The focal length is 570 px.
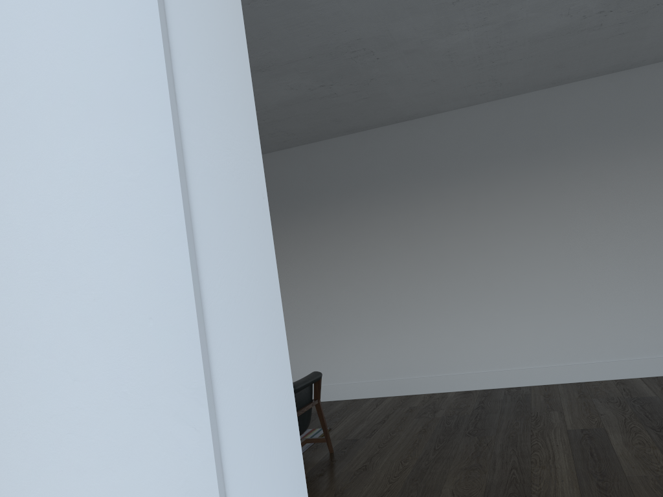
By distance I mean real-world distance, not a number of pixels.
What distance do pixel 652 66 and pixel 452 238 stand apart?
2.73 meters

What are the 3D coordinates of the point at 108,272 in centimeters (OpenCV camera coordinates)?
(-59, 6, 152)

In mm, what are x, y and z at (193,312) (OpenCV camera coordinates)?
(-343, 161, 1433)

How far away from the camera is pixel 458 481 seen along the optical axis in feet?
12.4

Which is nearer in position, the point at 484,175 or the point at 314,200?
the point at 484,175

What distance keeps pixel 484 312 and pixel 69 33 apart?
18.6 feet

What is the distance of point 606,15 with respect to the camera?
15.1ft

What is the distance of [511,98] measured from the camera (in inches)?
255

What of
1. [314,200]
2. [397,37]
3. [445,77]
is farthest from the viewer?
[314,200]

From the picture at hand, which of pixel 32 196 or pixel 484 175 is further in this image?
pixel 484 175

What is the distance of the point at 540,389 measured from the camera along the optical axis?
6.08 metres

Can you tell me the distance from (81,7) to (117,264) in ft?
2.34

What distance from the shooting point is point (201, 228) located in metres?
1.07

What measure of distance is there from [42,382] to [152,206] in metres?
0.60

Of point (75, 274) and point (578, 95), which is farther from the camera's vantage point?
point (578, 95)

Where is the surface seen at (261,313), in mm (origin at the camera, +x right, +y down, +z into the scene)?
(-152, 142, 1250)

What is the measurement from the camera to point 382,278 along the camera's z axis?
6920mm

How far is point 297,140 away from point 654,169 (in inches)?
156

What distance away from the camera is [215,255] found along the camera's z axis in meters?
1.10

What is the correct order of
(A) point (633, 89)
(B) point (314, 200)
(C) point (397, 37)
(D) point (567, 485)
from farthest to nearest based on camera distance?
1. (B) point (314, 200)
2. (A) point (633, 89)
3. (C) point (397, 37)
4. (D) point (567, 485)

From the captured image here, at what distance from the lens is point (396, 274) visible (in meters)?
6.86

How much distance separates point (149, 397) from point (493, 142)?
5777mm

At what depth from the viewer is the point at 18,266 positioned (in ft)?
5.33
